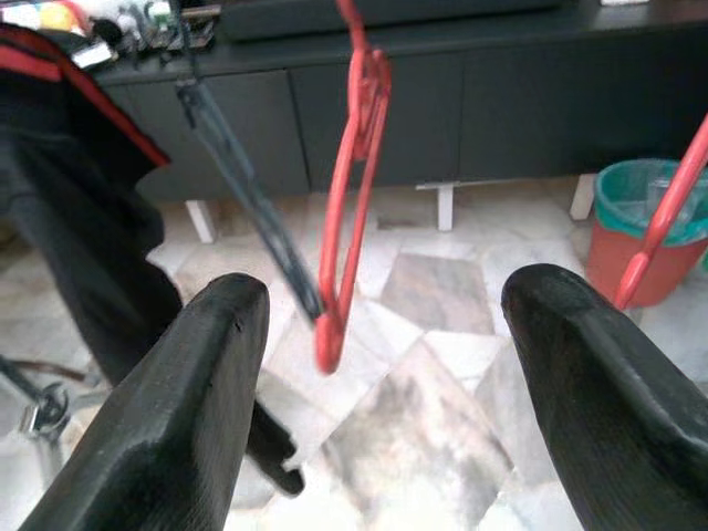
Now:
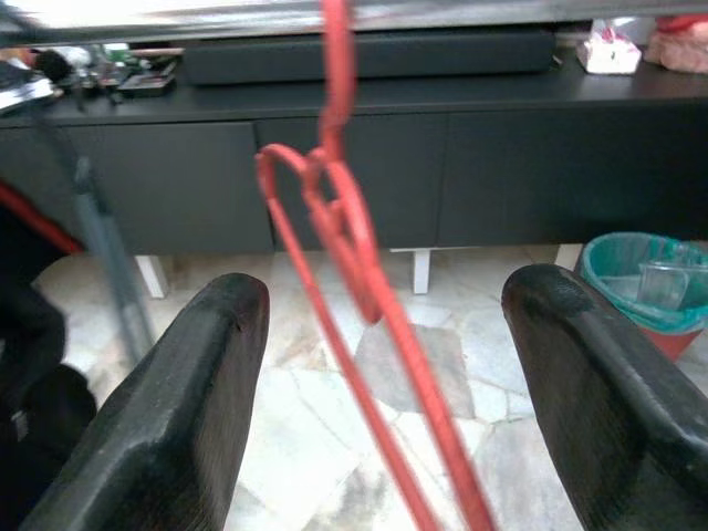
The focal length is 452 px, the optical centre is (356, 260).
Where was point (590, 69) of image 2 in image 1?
[604, 2]
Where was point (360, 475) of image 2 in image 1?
[391, 379]
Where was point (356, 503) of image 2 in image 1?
[389, 401]
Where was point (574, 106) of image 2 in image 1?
[586, 37]
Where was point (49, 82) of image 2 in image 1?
[107, 47]
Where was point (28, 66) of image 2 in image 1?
[87, 33]
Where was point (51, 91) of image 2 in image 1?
[110, 55]
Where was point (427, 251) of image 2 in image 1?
[451, 189]
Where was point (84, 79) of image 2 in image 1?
[138, 42]
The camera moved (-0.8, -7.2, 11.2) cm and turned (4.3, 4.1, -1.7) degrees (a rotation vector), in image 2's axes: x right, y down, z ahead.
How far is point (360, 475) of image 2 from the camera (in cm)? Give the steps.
Match in image 1: (391, 379)
Lens distortion: small
Corrected for the turn = (391, 379) rotated by (-4.3, -4.1, 1.7) degrees = (355, 416)
Parallax in y = 416 - 475 = -59 px
Pixels from centre = 416 - 260 = 156 px
Depth = (focal length · move down - pixels from centre · move ahead) / parallax = (452 · (-7.2) - 156 · 11.2) / (-59) = (-3254.4 - 1747.2) / (-59) = -5001.6 / (-59) = 84.8 cm
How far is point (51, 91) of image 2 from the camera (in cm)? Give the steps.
Match in image 1: (110, 55)
Lens distortion: small
Corrected for the turn = (110, 55) rotated by (-4.3, -4.1, 1.7) degrees = (81, 79)
Parallax in x = 81 - 51 = 30 px
Pixels from centre = 81 - 356 = -275 px
Depth = (focal length · move right - pixels from centre · move ahead) / parallax = (452 · (-0.8) - (-275) · 11.2) / 30 = (-361.6 - (-3080)) / 30 = 2718.4 / 30 = 90.6 cm
